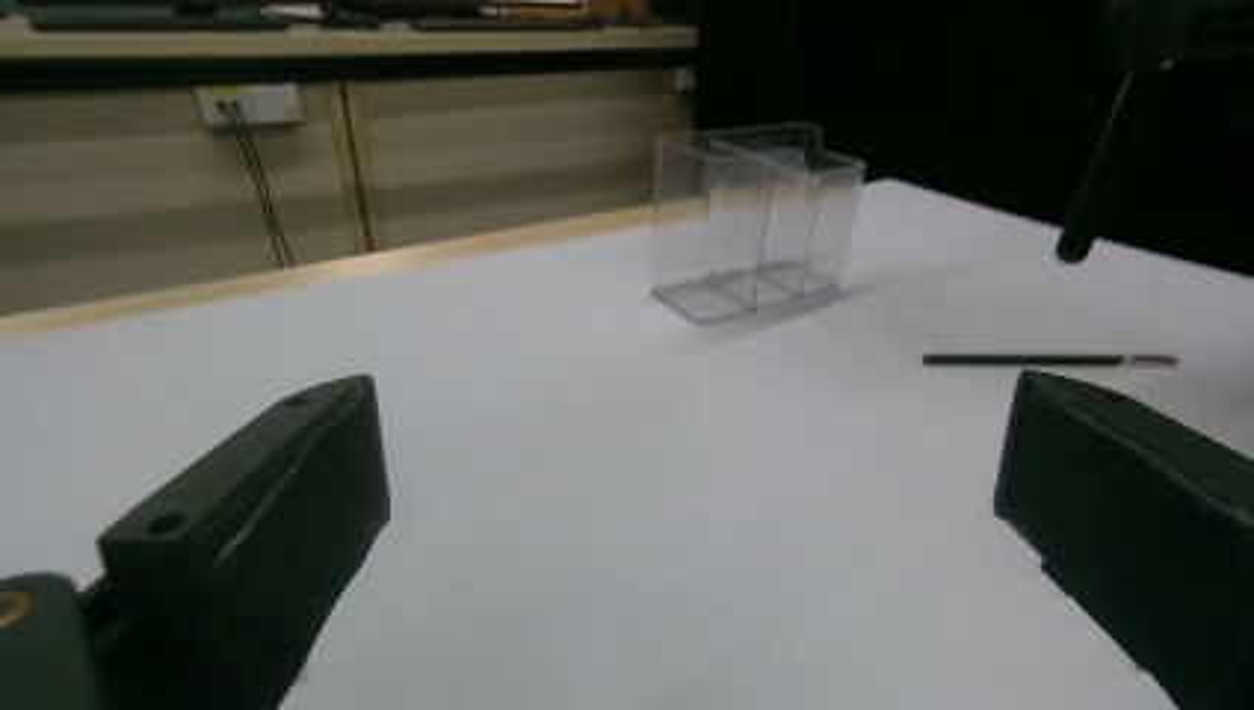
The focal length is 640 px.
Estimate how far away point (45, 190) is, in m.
1.112
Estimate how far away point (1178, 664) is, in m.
0.064
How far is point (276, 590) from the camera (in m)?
0.064
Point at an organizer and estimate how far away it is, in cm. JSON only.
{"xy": [758, 220], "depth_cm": 37.3}
